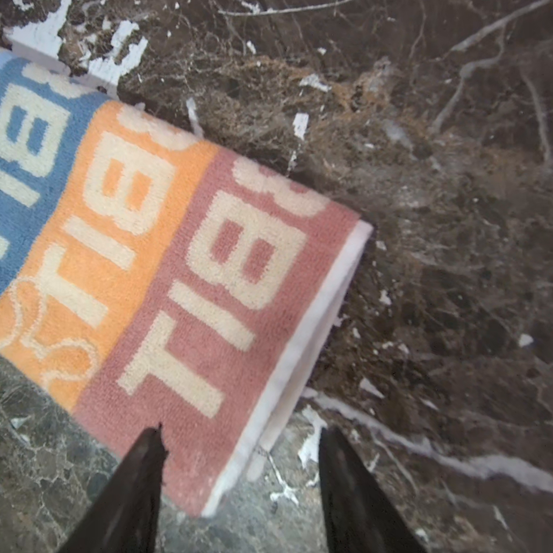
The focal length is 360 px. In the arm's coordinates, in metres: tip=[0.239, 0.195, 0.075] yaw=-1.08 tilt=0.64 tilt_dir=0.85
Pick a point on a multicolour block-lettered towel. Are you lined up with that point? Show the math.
Multicolour block-lettered towel: at (138, 264)
Going straight down, the gripper lands at: (263, 398)
Gap right in the picture ≈ -0.054 m
Gap up in the picture ≈ 0.049 m
Picture right, in the arm's axes = (cos(yaw), sin(yaw)) = (cos(-1.08), sin(-1.08)) = (0.471, -0.882)
Picture up, in the arm's axes = (-sin(yaw), cos(yaw)) = (0.882, 0.471)
Move = gap right × picture right + gap up × picture up = -0.054 × (0.471, -0.882) + 0.049 × (0.882, 0.471) = (0.018, 0.071) m
New position = tip + move = (0.239, 0.195) + (0.018, 0.071) = (0.257, 0.266) m
Length of the move = √(0.018² + 0.071²) = 0.073 m
Lined up (within 0.02 m)? 0.073 ≥ 0.02, so no
